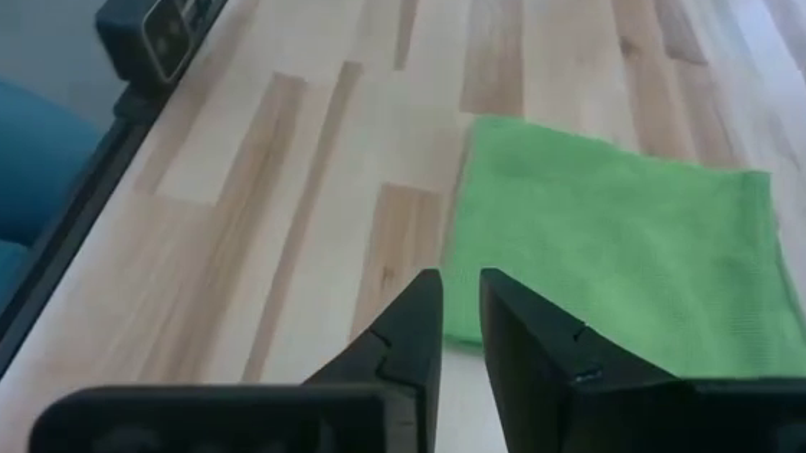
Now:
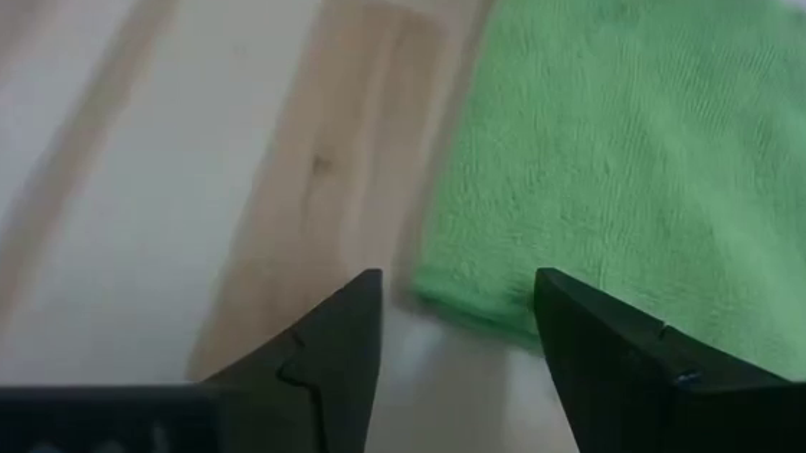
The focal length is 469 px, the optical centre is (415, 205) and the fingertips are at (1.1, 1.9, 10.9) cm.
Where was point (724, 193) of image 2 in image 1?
[596, 268]
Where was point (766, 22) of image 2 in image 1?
[609, 165]
